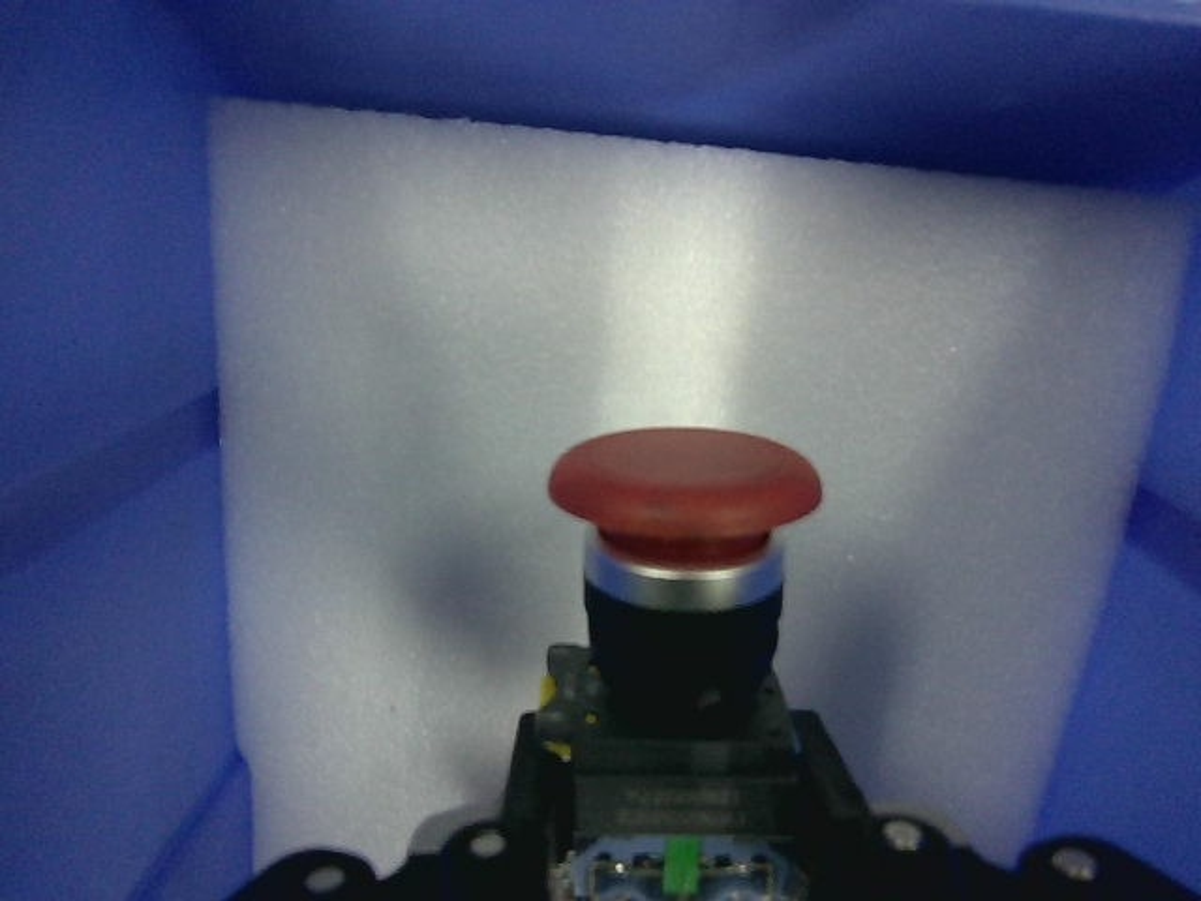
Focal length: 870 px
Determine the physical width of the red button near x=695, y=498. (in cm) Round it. Close to 4 cm.
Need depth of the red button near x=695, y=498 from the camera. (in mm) The red button near x=695, y=498 sits about 129 mm away.
